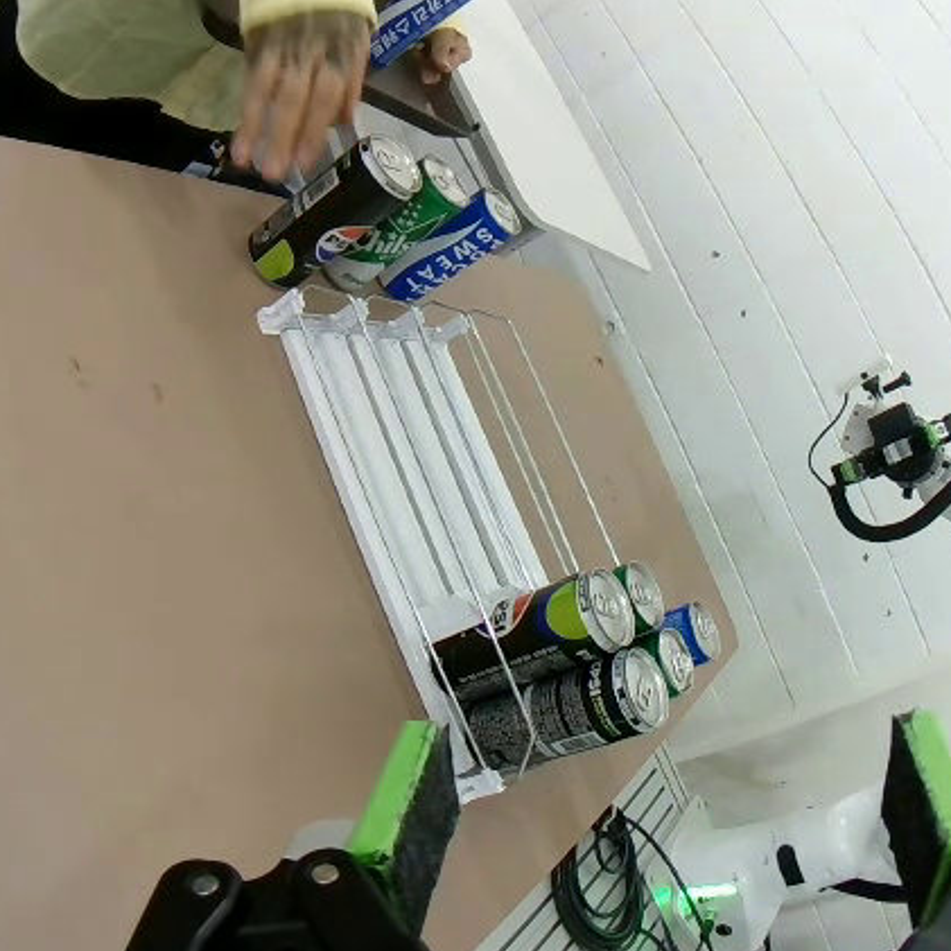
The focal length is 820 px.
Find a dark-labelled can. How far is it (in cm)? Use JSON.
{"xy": [568, 624], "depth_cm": 49.5}
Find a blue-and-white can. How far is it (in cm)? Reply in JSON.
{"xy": [489, 220], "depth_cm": 66.6}
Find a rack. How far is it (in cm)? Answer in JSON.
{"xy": [432, 513], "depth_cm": 63.6}
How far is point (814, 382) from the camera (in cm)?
189.0
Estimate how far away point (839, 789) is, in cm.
192.6
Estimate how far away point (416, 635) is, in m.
0.557
